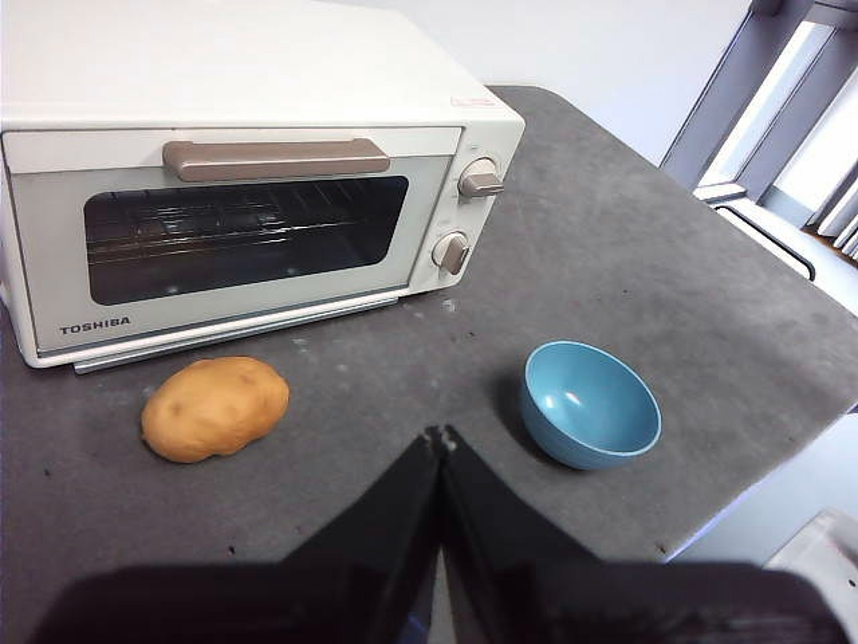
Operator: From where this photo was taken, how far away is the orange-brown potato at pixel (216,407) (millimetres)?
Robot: 390
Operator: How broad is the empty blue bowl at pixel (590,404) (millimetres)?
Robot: 118
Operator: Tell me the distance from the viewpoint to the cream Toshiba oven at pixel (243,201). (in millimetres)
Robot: 402
